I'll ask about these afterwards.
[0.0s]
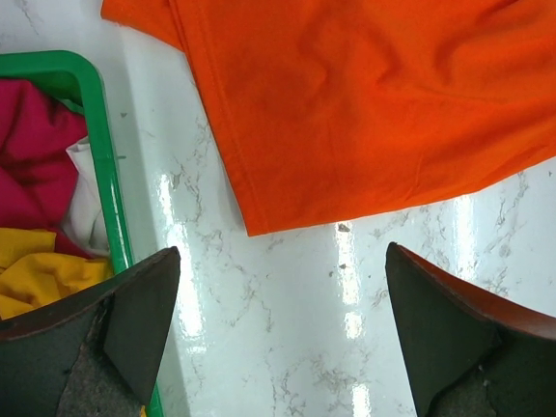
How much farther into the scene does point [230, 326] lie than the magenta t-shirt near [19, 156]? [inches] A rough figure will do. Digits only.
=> 3
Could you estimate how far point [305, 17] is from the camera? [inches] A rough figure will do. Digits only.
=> 11
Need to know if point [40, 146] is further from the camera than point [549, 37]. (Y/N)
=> N
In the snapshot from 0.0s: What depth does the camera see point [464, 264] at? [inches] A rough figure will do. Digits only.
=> 14
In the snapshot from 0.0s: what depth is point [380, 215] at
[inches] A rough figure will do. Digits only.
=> 13
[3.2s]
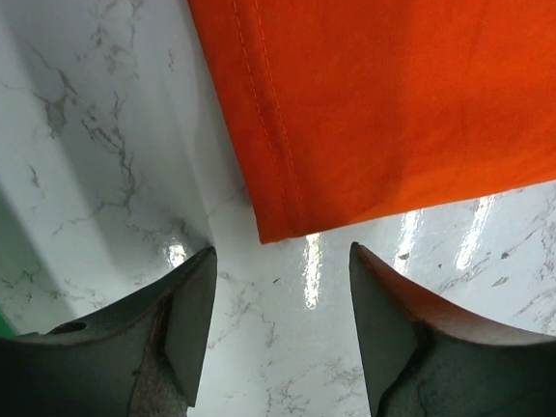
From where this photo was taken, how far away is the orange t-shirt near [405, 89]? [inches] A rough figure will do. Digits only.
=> 5
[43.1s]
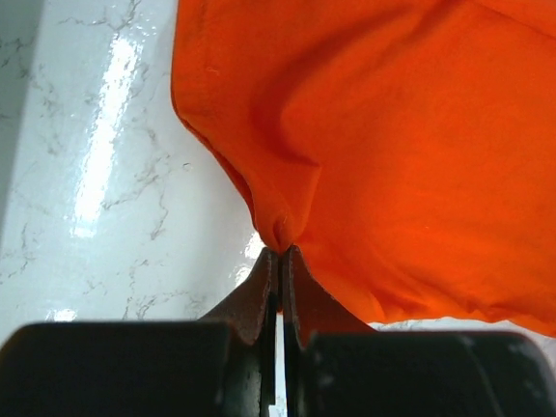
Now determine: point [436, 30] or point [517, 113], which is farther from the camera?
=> point [517, 113]
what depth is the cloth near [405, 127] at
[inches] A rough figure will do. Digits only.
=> 9
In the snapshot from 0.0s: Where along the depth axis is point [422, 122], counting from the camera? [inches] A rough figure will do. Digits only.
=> 12
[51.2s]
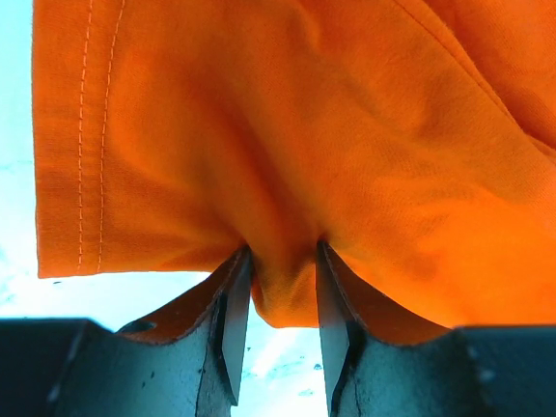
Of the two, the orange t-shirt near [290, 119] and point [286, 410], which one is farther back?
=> point [286, 410]
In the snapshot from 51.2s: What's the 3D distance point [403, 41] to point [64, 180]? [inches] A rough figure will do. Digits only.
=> 4
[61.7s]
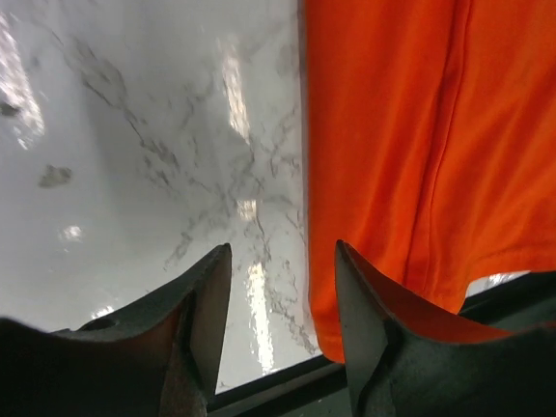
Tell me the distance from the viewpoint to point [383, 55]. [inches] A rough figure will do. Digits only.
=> 6
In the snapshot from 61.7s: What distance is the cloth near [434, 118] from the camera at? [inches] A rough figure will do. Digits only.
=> 7
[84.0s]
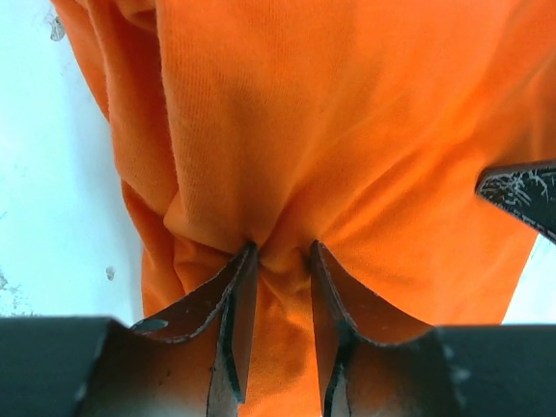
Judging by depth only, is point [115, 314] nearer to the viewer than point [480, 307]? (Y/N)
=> Y
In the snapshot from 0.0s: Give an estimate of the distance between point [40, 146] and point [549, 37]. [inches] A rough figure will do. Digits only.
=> 15
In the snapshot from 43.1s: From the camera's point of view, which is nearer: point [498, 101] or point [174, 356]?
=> point [174, 356]
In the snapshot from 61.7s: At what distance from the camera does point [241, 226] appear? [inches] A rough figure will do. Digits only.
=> 7
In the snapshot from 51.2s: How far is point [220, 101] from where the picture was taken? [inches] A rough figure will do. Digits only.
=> 5
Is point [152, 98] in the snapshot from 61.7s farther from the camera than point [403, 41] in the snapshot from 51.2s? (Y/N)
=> Y
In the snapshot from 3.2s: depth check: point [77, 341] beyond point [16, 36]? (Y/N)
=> N
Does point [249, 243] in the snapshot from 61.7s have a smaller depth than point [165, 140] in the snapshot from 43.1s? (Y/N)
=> Y
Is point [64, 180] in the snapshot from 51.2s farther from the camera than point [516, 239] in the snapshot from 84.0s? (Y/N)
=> N
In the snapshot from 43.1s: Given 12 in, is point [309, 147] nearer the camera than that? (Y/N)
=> Y
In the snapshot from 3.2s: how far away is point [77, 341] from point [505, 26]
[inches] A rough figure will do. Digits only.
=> 5
